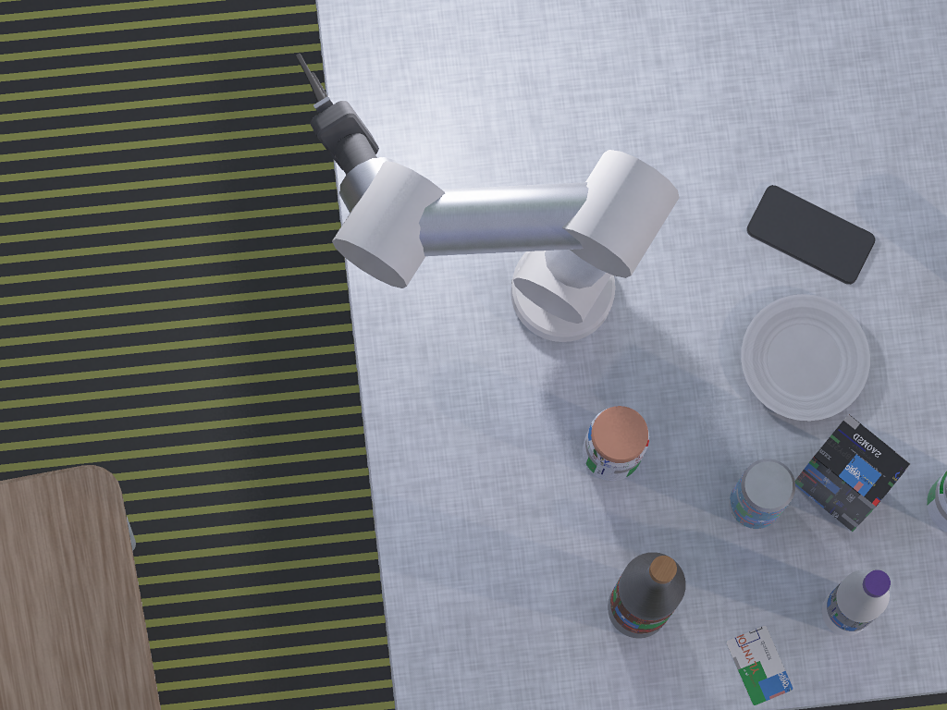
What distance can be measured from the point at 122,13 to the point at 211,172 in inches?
10.97

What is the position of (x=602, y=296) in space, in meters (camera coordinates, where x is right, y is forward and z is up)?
(0.161, 3.943, 0.073)

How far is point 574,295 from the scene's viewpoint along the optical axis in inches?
149.27

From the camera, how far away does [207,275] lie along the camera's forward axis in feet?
15.113

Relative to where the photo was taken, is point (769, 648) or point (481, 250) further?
point (769, 648)

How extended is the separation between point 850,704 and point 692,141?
941mm

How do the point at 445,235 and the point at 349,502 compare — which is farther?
the point at 349,502

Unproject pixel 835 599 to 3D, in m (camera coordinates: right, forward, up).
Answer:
(0.434, 3.796, -0.293)

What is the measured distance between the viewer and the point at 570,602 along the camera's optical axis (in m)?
3.890

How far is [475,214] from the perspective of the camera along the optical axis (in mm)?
3525

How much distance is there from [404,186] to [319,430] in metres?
1.085

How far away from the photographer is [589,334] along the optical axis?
3960 mm

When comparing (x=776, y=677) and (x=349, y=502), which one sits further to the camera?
(x=349, y=502)

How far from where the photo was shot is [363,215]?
3528 millimetres

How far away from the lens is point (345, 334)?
459.6 centimetres

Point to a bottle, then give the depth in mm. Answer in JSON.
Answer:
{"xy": [856, 602], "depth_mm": 3737}

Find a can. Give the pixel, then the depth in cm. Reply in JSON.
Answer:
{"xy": [762, 494], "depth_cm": 380.7}

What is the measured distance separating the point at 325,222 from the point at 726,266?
2.743 feet

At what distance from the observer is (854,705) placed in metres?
4.507
